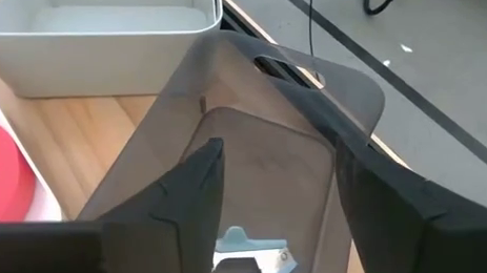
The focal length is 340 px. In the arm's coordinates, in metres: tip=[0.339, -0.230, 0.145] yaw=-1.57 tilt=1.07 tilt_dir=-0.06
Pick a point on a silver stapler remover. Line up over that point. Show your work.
Silver stapler remover: pixel (254, 254)
Spot straight below the gripper: (243, 268)
Error right in the image ≈ 0.008 m
Error up in the image ≈ 0.009 m
Image right, in the arm's axes = (cos(yaw), sin(yaw)) = (cos(-1.57), sin(-1.57)) = (0.001, -1.000)
Image up, in the arm's axes = (-sin(yaw), cos(yaw)) = (1.000, 0.001)
Move = error right · image right + error up · image up = 0.008 · (0.001, -1.000) + 0.009 · (1.000, 0.001) = (0.009, -0.008) m
Goal = tip + move = (0.339, -0.230) + (0.009, -0.008) = (0.348, -0.238) m
Distance to move = √(0.009² + (-0.008)²) = 0.012 m
Lined up before the move (within 0.02 m)? 0.012 < 0.02, so yes
